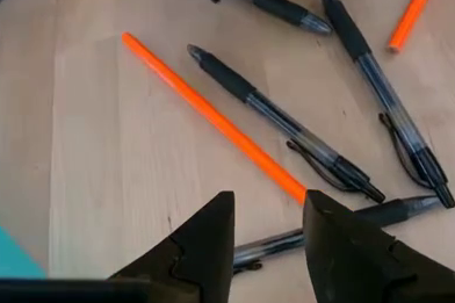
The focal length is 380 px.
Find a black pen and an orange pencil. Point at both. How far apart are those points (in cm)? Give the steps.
Black pen: at (319, 154), depth ≈ 19.3 cm
Orange pencil: at (402, 28), depth ≈ 20.7 cm
Gap across the image ≈ 8.5 cm
Depth gap = 20.7 - 19.3 = 1.4 cm
Total distance = √(gap across the image² + depth gap²) = √(8.5² + 1.4²) = 8.6 cm
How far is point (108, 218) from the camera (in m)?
0.214
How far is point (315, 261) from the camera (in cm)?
9.1
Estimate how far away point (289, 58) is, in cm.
22.3
